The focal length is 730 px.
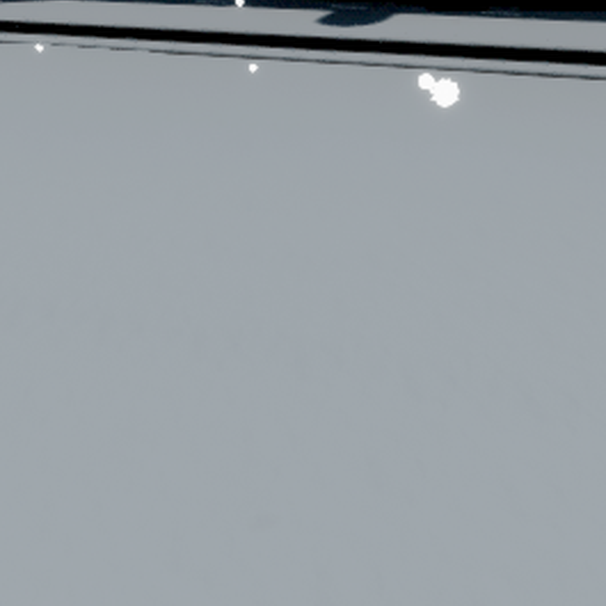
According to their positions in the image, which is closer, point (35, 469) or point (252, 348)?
point (35, 469)

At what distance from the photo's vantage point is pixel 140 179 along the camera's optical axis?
21.9 feet

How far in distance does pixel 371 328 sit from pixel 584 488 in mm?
1621

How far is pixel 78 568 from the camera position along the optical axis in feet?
10.2

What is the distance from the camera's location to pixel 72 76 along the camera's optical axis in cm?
1000

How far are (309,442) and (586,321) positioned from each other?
6.16 ft

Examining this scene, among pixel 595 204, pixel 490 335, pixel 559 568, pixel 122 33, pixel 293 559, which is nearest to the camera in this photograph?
pixel 559 568

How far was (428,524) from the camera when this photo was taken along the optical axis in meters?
3.08

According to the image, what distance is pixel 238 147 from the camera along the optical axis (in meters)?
7.26

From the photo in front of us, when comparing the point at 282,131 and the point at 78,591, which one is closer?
the point at 78,591

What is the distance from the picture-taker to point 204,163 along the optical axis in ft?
22.8

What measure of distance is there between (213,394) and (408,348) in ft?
3.61

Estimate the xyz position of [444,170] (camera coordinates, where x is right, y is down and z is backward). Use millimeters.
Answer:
(1292, -1197, -6406)

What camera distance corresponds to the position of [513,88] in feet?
27.9

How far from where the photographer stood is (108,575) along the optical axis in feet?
10.1

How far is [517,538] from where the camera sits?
2.96 meters

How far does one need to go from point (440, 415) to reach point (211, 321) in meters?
1.62

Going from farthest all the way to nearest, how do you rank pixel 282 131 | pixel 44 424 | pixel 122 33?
pixel 122 33 → pixel 282 131 → pixel 44 424

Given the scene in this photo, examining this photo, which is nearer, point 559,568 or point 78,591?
point 559,568

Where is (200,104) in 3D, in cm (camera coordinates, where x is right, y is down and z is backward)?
(-114, -232, -863)

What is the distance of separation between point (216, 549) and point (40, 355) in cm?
190

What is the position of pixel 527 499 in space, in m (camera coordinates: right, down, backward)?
(0.99, 0.86, -3.13)

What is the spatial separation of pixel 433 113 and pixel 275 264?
11.9 feet
